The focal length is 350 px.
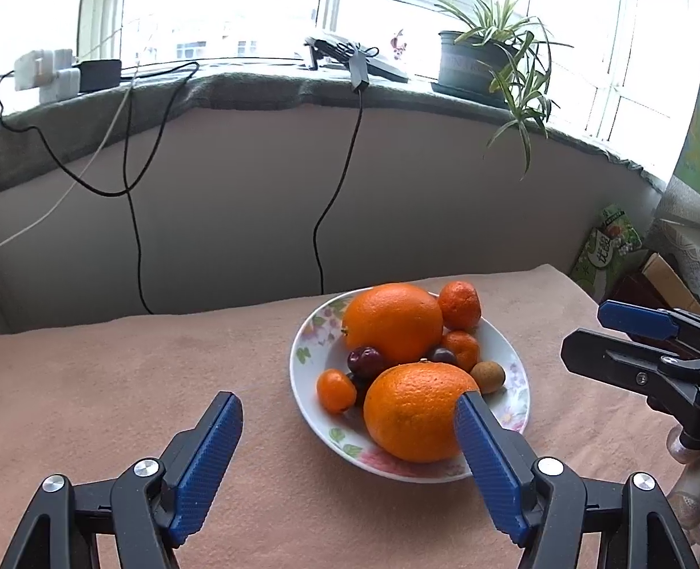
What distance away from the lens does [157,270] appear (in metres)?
0.398

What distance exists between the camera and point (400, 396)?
179 millimetres

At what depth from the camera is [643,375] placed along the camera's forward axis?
94 millimetres

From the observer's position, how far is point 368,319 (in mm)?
240

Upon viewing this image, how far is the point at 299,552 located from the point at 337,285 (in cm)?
39.7

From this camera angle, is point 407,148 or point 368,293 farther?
point 407,148

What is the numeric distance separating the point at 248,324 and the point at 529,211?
0.551 metres

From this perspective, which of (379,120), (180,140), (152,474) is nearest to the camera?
(152,474)

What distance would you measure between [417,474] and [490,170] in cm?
47.9

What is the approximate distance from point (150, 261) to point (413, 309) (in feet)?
1.084

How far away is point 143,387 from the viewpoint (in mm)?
223

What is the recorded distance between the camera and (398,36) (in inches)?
38.65

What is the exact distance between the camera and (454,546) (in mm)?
161

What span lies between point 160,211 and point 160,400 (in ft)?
0.771

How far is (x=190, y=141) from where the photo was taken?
33.2 centimetres

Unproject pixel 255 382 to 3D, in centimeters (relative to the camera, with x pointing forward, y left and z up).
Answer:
(24.8, 7.0, -7.2)

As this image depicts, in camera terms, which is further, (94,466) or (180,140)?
(180,140)

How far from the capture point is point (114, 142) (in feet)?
0.966

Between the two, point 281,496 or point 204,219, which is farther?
point 204,219

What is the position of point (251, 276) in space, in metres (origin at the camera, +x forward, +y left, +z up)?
(0.459, 0.132, 0.011)

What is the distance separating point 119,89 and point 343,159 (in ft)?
0.926

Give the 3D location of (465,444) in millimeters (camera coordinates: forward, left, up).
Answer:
(98, -37, -50)

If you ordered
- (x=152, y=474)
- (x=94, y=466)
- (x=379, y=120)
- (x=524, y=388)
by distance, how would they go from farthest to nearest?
(x=379, y=120) > (x=524, y=388) > (x=94, y=466) > (x=152, y=474)
